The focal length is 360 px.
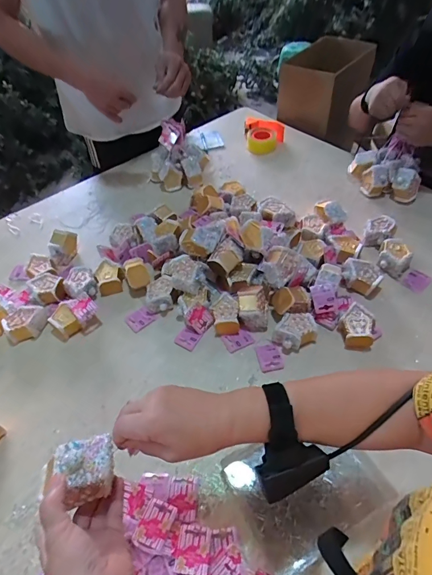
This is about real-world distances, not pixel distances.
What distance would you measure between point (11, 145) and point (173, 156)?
64.12 inches

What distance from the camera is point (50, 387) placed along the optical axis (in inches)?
27.72

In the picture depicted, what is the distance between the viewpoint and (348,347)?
0.735 meters

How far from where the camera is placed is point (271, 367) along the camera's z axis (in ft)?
2.317

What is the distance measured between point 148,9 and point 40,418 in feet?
3.428

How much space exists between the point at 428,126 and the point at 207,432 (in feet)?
3.086

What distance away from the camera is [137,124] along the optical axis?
102.6 cm

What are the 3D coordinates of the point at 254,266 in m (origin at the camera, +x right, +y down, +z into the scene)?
(0.087, -0.049, 0.824)

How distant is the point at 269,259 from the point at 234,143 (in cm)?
64.4

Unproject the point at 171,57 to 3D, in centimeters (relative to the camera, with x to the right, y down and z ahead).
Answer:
(-11.6, -60.2, 92.9)

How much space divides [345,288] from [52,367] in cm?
64.7

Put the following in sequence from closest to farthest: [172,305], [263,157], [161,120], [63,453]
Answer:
[63,453], [172,305], [161,120], [263,157]

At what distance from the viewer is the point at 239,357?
72.6 cm

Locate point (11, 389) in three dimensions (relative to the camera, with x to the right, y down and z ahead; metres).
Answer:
(-0.395, 0.196, 0.699)

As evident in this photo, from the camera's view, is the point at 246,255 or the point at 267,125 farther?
the point at 267,125

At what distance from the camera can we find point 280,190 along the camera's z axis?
1153 mm

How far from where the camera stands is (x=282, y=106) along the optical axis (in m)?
1.437

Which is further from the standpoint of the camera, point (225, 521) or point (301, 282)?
point (301, 282)

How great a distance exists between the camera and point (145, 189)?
1.112m

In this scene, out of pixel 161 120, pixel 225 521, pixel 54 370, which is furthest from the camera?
pixel 161 120

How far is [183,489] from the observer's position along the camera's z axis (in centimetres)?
58.3

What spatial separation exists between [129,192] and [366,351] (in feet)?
2.653

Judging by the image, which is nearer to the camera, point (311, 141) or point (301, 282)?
point (301, 282)
